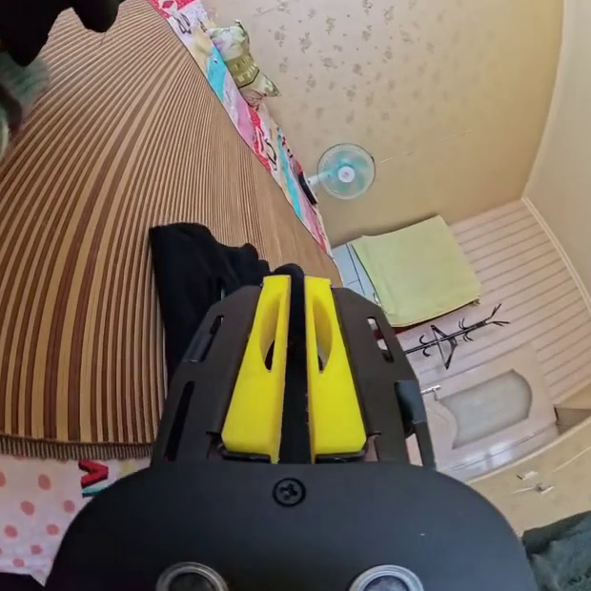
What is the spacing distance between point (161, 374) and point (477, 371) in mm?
3434

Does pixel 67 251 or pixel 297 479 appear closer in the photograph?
pixel 297 479

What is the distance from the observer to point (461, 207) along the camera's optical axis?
2.985m

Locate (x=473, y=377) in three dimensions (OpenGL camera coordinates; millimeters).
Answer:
(2091, -995, -2692)

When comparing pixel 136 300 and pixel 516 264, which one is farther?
pixel 516 264

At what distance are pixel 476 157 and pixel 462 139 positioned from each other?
376 millimetres

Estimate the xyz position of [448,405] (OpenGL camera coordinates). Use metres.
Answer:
(1.790, -1.313, -2.724)

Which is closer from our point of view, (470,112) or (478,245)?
(470,112)

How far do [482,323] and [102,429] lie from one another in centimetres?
352.7

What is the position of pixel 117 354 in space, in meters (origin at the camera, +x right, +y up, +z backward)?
(-0.178, -0.060, -0.233)

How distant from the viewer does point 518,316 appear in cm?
262.7

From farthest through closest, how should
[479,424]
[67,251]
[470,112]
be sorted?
1. [479,424]
2. [470,112]
3. [67,251]

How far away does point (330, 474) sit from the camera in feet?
0.172

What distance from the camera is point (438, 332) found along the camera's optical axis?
288.8 centimetres

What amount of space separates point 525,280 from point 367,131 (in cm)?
273.6

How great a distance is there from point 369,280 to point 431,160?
57.35 inches

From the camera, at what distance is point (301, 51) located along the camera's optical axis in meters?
1.291

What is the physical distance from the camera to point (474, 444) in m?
2.480

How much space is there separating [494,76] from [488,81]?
3.06 inches

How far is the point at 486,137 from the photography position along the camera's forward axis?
202.3 cm

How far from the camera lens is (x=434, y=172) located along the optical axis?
2.430 meters

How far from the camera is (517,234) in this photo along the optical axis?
2.859m

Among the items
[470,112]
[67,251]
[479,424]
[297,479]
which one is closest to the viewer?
[297,479]
